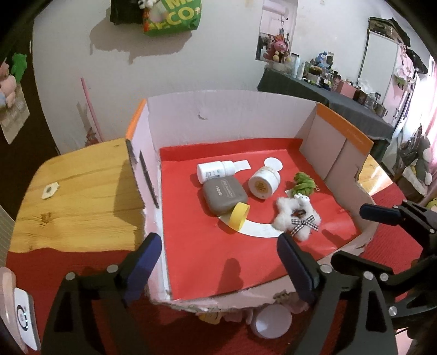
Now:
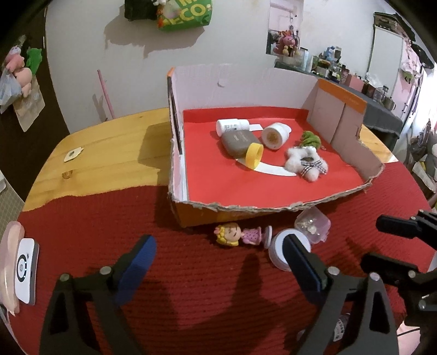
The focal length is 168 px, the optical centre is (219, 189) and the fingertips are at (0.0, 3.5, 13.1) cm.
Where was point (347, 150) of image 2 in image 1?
[343, 191]
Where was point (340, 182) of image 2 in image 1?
[333, 236]
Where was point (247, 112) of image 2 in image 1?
[234, 147]
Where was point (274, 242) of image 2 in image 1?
[255, 321]
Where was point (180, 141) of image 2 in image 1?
[155, 196]
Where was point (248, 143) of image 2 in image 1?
[233, 200]
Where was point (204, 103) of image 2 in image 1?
[184, 138]
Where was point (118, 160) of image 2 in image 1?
[94, 209]
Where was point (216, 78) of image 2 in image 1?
[198, 109]
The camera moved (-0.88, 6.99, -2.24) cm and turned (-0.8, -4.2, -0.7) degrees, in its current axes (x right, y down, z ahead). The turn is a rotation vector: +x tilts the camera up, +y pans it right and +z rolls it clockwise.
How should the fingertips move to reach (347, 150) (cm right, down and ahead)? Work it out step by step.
Match in image 1: (343, 191)
Lens distortion: too large to triangulate
Estimated depth ≈ 22.2 cm
Right of the camera ≈ 22.2 cm
Down from the camera ≈ -6.8 cm
From the fingertips = (right, down, depth) - fingertips = (22.2, -6.8, 22.2) - (0.0, 3.5, 13.1) = (22.2, -10.3, 9.1) cm
Is that point where the fingertips would close? no
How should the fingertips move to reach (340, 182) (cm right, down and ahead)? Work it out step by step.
Match in image 1: (333, 236)
Lens distortion: too large to triangulate
Estimated depth ≈ 18.8 cm
Right of the camera ≈ 16.9 cm
Down from the camera ≈ -1.0 cm
From the fingertips = (right, down, depth) - fingertips = (16.9, -1.0, 18.8) - (0.0, 3.5, 13.1) = (16.9, -4.5, 5.7) cm
Is that point where the fingertips would close? no
